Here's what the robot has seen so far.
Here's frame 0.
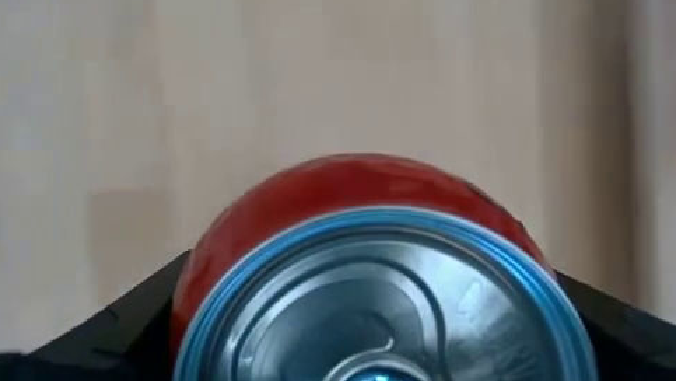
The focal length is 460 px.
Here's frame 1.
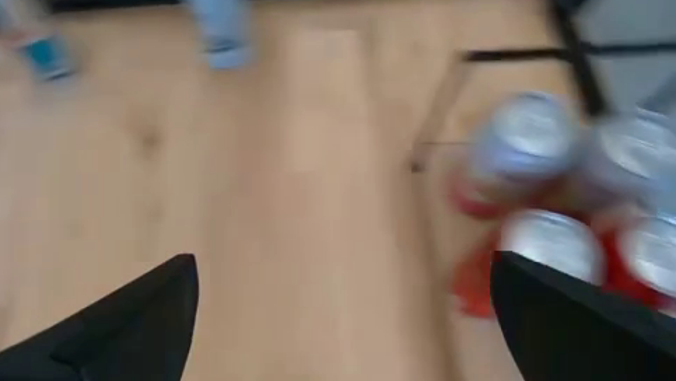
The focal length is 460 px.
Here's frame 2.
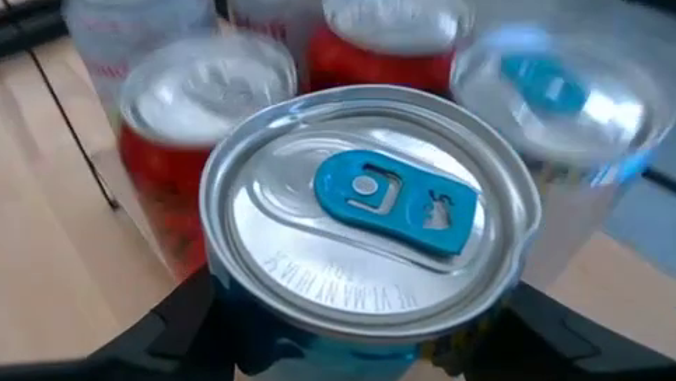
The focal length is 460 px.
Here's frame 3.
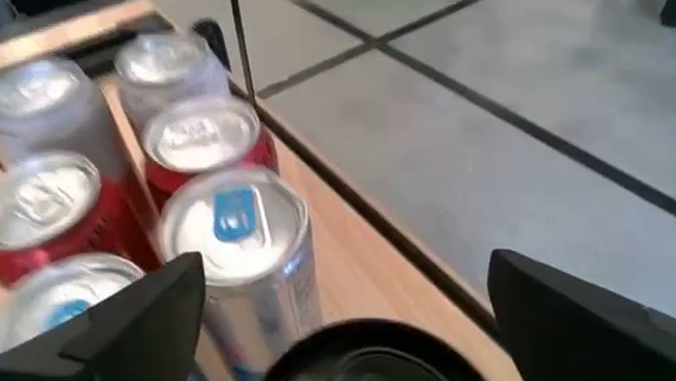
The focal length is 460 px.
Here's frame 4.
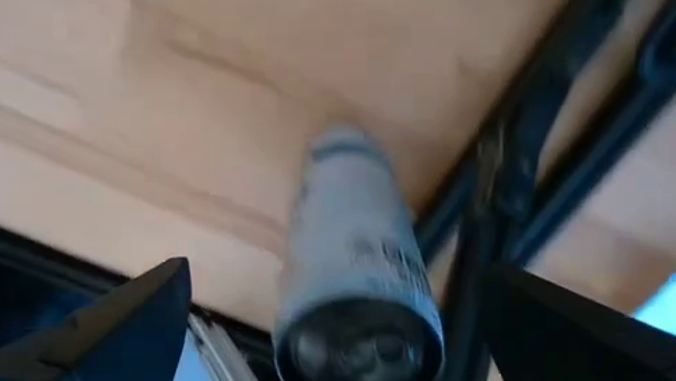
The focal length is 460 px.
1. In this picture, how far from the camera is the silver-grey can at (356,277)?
14 centimeters.
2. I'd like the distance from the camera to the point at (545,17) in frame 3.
243 centimeters.
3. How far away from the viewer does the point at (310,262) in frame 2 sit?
7 centimeters.
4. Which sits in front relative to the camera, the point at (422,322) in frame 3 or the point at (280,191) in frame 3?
The point at (280,191) in frame 3.
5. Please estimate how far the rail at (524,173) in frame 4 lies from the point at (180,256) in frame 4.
23 centimeters.
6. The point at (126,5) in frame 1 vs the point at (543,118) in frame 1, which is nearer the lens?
The point at (543,118) in frame 1.
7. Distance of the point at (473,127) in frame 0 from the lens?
30 centimeters.
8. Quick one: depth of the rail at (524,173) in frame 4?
24 centimeters.
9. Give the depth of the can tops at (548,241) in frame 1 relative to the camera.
30 centimeters.
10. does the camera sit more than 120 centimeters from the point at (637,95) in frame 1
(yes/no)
No.
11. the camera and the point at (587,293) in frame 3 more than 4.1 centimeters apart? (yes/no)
Yes.
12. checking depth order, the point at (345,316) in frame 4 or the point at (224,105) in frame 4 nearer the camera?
The point at (345,316) in frame 4.
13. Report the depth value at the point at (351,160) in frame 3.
171 centimeters.
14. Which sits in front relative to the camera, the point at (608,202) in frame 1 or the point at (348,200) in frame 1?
The point at (608,202) in frame 1.
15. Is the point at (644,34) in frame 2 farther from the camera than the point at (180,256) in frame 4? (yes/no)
Yes.
